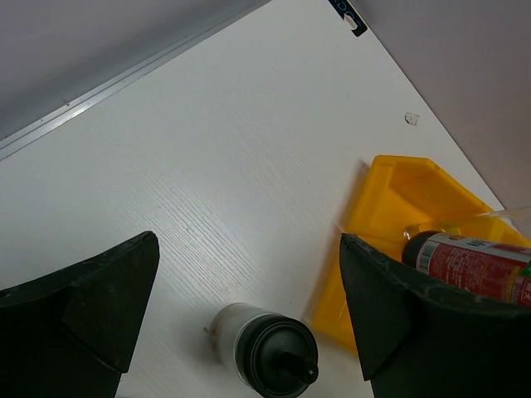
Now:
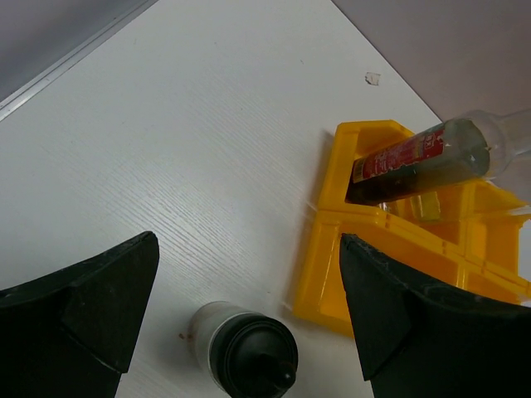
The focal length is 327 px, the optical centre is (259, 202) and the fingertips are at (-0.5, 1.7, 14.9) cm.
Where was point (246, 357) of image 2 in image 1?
[271, 354]
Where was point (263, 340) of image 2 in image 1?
[286, 339]
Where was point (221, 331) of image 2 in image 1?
[247, 328]
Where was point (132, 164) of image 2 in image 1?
[185, 165]
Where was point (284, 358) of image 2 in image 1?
[307, 357]
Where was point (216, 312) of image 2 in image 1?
[241, 311]
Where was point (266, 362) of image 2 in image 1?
[290, 360]
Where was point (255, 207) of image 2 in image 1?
[288, 221]
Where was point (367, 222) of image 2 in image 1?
[393, 248]
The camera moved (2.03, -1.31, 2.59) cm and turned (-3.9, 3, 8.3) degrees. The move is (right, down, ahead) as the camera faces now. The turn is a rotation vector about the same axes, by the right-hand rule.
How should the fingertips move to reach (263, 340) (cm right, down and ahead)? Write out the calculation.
In image 1: (286, 339)
Lens distortion: small
Without the rotation = (286, 339) rotated by (3.9, -3, -8.3) degrees = (286, 309)
Disparity in y = 309 - 340 = -31 px
Pixels from centre = 309 - 202 = 107 px
Depth = (focal length · move down - pixels from centre · move ahead) / disparity = (327 · (-1.31) - 107 · 2.59) / (-31) = (-428.37 - 277.13) / (-31) = -705.5 / (-31) = 22.8 cm
Right of the camera = (x - centre x) · depth / focal length = (263 - 259) · 22.8 / 327 = 0.3 cm
Down from the camera = (y - centre y) · depth / focal length = (340 - 202) · 22.8 / 327 = 9.6 cm
Offset = (right, down, depth) - fingertips = (0.3, 9.6, 22.8) - (-0.5, 1.7, 14.9) = (0.8, 7.9, 7.9) cm
Is that point where the fingertips would close? no
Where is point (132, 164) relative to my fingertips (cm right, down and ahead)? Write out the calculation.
In image 1: (185, 165)
Lens distortion: small
Without the rotation = (185, 165) rotated by (3.9, -3, -8.3) degrees = (160, 154)
Disparity in x = 160 - 132 = 28 px
Pixels from centre = 160 - 259 = -99 px
Depth = (focal length · move right - pixels from centre · move ahead) / disparity = (327 · 2.03 - (-99) · 2.59) / 28 = (663.81 - (-256.41)) / 28 = 920.22 / 28 = 32.9 cm
Right of the camera = (x - centre x) · depth / focal length = (132 - 259) · 32.9 / 327 = -12.8 cm
Down from the camera = (y - centre y) · depth / focal length = (164 - 202) · 32.9 / 327 = -3.8 cm
Offset = (right, down, depth) - fingertips = (-12.8, -3.8, 32.9) - (-0.5, 1.7, 14.9) = (-12.3, -5.5, 18.0) cm
Is that point where the fingertips would close? no
